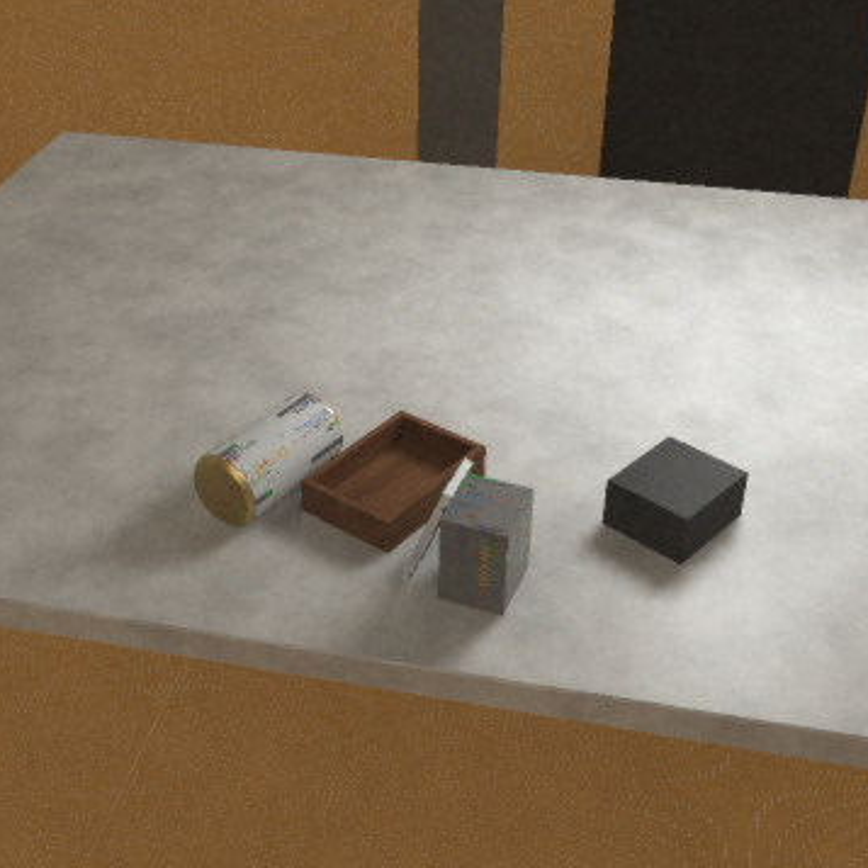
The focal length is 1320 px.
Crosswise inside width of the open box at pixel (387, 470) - 7.8 cm
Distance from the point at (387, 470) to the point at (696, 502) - 26.2 cm
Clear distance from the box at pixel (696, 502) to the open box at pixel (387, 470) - 11.3 cm
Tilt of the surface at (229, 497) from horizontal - 90 deg
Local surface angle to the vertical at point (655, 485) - 90 deg
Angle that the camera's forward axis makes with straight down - 56 deg
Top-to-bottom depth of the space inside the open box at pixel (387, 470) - 2.4 cm
